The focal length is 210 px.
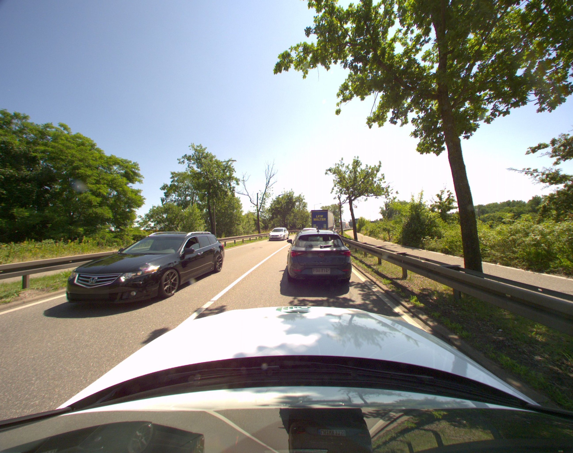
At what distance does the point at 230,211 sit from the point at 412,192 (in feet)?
72.5

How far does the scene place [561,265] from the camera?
5.42 m

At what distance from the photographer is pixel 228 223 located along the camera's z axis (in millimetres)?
29203

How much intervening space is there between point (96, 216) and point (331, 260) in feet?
72.6

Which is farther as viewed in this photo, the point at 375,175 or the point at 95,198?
the point at 95,198

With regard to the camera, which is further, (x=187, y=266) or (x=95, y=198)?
(x=95, y=198)

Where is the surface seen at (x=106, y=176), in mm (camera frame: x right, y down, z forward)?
(-16542, -4307, 19249)

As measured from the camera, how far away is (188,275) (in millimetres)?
5676

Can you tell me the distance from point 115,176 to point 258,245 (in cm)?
1492

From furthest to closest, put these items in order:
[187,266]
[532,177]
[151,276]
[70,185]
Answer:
1. [70,185]
2. [532,177]
3. [187,266]
4. [151,276]

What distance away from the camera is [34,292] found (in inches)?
189

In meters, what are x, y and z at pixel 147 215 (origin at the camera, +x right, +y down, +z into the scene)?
(-19.62, -1.34, 29.35)

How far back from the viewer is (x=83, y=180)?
17.5 m

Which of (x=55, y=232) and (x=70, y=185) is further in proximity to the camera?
(x=70, y=185)

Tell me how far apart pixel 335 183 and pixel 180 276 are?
11696 mm

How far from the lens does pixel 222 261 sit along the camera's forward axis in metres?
7.80

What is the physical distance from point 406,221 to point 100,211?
23.6m

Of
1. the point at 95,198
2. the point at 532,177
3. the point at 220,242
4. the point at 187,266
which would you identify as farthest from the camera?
the point at 95,198

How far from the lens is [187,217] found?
2593cm

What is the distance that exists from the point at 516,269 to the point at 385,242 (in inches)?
398

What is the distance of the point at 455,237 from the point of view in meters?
9.24

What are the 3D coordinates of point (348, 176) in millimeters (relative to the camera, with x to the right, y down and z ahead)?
(4092, -3341, 15022)

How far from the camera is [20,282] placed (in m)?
5.78
